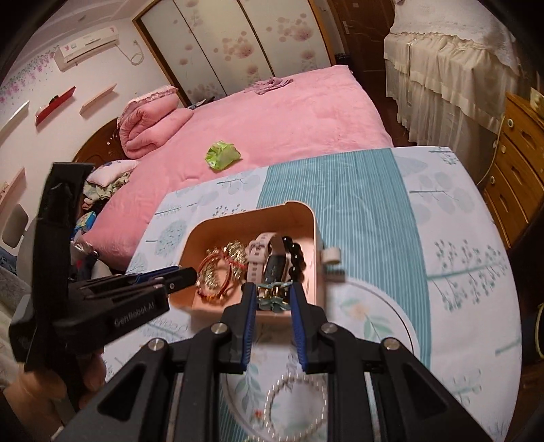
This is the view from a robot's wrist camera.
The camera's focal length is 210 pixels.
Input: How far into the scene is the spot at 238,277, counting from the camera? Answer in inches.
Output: 9.9 inches.
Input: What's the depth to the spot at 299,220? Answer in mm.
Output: 256 millimetres.
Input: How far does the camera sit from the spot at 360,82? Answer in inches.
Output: 82.8 inches.
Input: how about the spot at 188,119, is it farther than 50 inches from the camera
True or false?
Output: True.
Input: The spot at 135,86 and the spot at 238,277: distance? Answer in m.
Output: 2.807 metres.
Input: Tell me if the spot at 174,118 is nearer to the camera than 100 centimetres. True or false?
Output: False.
